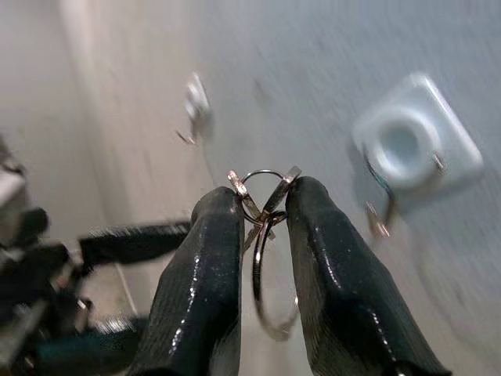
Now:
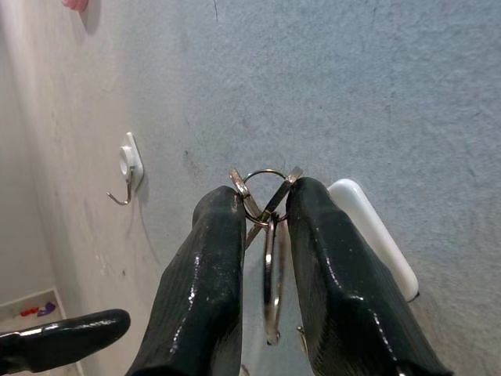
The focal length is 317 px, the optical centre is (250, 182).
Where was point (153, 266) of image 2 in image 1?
hidden
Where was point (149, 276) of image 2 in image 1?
hidden
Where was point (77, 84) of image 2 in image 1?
[138, 36]
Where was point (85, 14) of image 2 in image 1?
out of view
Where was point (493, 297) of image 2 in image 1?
out of view
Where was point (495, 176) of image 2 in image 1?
out of view
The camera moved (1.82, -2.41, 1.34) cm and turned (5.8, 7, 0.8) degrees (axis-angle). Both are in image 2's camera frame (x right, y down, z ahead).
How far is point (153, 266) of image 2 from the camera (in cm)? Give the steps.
Match in image 1: hidden, so can't triangulate
Estimated depth ≈ 27.4 cm
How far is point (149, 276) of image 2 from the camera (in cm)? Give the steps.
Match in image 1: hidden, so can't triangulate
Estimated depth ≈ 28.8 cm
